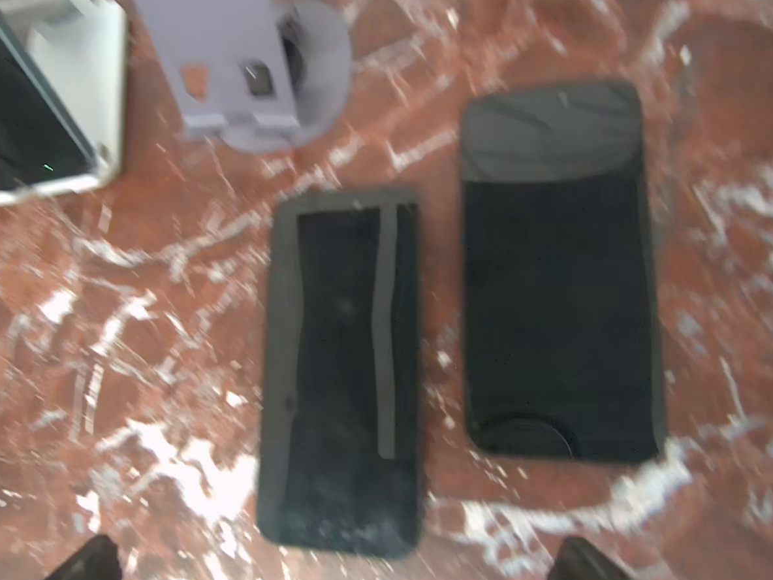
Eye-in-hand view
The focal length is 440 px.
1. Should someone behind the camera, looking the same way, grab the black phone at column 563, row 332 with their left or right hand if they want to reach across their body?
left
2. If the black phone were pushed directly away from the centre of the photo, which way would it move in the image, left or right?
right
